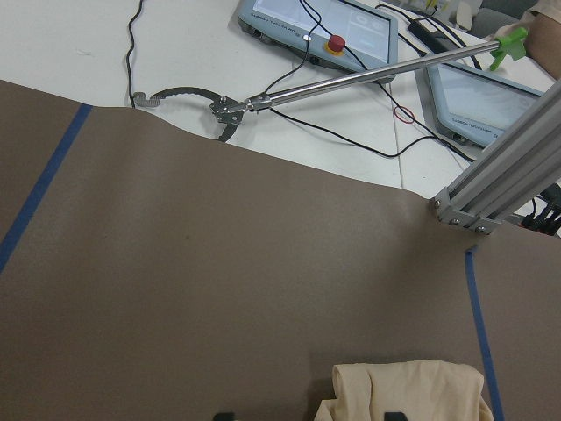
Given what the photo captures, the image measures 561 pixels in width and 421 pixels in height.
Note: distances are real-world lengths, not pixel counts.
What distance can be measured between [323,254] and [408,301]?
0.291ft

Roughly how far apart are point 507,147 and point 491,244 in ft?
0.41

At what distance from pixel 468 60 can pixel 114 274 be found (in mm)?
893

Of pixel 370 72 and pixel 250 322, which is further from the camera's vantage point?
pixel 370 72

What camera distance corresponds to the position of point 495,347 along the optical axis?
14.61 inches

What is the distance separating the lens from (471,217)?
0.42 metres

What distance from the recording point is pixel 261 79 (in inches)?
25.85

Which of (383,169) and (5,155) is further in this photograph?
(383,169)

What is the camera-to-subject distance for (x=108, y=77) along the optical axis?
0.56 meters

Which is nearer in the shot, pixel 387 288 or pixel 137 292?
pixel 137 292

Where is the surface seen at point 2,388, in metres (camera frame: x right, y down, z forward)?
(-0.167, 0.105, 0.243)

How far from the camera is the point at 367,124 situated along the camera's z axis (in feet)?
2.22

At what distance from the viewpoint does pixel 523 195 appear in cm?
39.1

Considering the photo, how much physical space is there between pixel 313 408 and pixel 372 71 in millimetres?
545

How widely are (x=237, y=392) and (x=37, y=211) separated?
0.661 feet

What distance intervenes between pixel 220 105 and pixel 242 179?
0.21 metres

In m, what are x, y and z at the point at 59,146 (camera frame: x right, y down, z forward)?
(-0.189, -0.057, 0.347)

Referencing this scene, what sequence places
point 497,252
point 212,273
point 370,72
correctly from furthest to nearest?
point 370,72 > point 497,252 > point 212,273

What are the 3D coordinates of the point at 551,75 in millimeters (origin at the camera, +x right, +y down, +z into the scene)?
(667, -338, 999)

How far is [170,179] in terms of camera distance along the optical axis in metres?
0.36

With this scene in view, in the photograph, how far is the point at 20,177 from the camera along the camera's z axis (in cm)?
32.1

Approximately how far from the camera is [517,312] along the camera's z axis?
40.1cm

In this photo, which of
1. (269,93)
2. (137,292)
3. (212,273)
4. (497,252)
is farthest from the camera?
(269,93)
